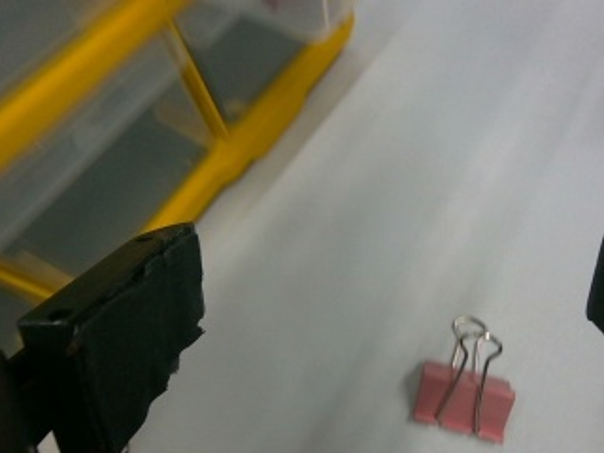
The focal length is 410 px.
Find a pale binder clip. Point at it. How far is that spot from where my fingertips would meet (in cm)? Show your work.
Where the fingertips would meet: at (391, 254), depth ≈ 11.4 cm
Pale binder clip: at (467, 399), depth ≈ 18.5 cm
Ahead = object depth − fingertip depth = 18.5 − 11.4 = 7.1 cm
Right of the fingertips ≈ 4.0 cm
Down from the fingertips ≈ 7.1 cm
Total distance = √(ahead² + right² + down²) = √(7.1² + 4.0² + 7.1²) = 10.8 cm
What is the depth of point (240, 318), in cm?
22.4
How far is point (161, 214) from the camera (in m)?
0.23
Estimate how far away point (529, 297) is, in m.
0.22
